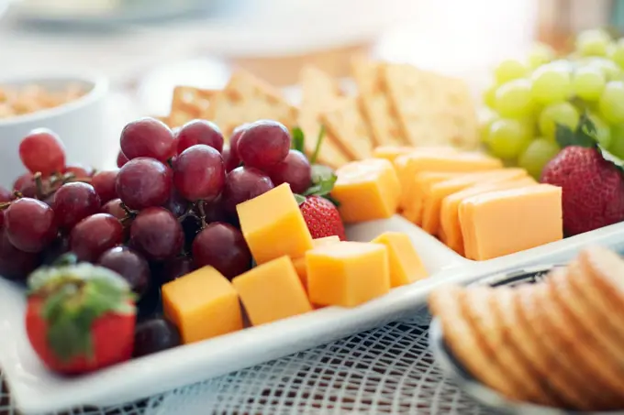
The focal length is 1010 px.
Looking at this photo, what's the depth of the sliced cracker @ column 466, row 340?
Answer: That's 31.2 cm.
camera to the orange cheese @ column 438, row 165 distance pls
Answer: The orange cheese @ column 438, row 165 sits about 44.1 cm away.
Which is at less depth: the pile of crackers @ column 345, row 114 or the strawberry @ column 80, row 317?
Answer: It looks like the strawberry is nearer.
